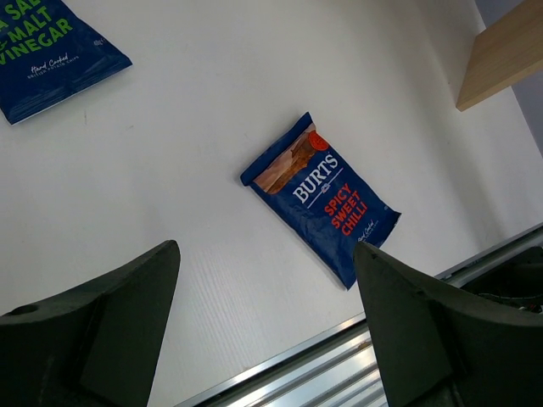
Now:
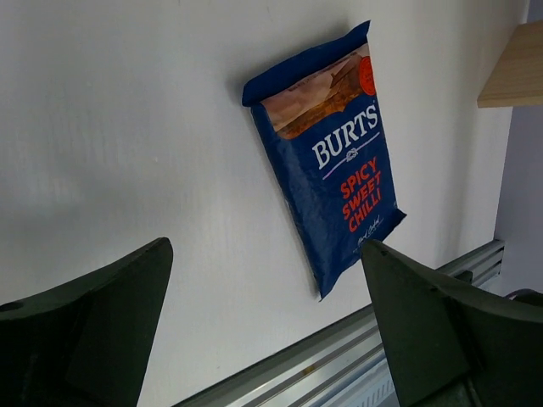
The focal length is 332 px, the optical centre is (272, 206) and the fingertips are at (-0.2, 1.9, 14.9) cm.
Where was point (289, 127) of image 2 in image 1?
[273, 187]
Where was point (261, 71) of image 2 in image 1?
[248, 166]
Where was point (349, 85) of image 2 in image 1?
[305, 150]
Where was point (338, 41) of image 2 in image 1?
[291, 131]
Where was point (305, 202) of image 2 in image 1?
[301, 225]
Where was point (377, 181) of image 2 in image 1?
[357, 198]
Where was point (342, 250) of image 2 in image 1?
[346, 249]
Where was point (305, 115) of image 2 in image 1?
[281, 177]
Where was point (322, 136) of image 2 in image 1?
[298, 185]
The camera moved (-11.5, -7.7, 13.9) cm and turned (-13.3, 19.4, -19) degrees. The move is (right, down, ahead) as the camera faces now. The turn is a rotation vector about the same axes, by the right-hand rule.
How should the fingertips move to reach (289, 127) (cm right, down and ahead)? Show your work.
Same point in image 1: (273, 187)
Lens distortion: small
Corrected for the turn = (273, 187) rotated by (13.3, -19.4, 19) degrees = (176, 86)
Disparity in x = 176 - 289 = -113 px
Pixels from centre = 176 - 272 = -96 px
Depth = (focal length * move right - pixels from centre * move ahead) / disparity = (332 * (-11.5) - (-96) * 13.9) / (-113) = (-3818 - (-1334.4)) / (-113) = -2483.6 / (-113) = 22.0 cm
Right of the camera = (x - centre x) * depth / focal length = (289 - 272) * 22.0 / 332 = 1.1 cm
Down from the camera = (y - centre y) * depth / focal length = (127 - 206) * 22.0 / 332 = -5.2 cm
From the fingertips = (right, down, depth) - fingertips = (1.1, -5.2, 22.0) - (-0.2, 1.9, 14.9) = (1.3, -7.1, 7.1) cm
Is that point where the fingertips would close? no
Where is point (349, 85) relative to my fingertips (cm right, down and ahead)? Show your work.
Same point in image 1: (305, 150)
Lens distortion: small
Corrected for the turn = (305, 150) rotated by (13.3, -19.4, 19) degrees = (223, 61)
Disparity in x = 223 - 349 = -126 px
Pixels from centre = 223 - 272 = -49 px
Depth = (focal length * move right - pixels from centre * move ahead) / disparity = (332 * (-11.5) - (-49) * 13.9) / (-126) = (-3818 - (-681.1)) / (-126) = -3136.9 / (-126) = 24.9 cm
Right of the camera = (x - centre x) * depth / focal length = (349 - 272) * 24.9 / 332 = 5.8 cm
Down from the camera = (y - centre y) * depth / focal length = (85 - 206) * 24.9 / 332 = -9.1 cm
From the fingertips = (right, down, depth) - fingertips = (5.8, -9.1, 24.9) - (-0.2, 1.9, 14.9) = (6.0, -11.0, 10.0) cm
Is that point where the fingertips would close? no
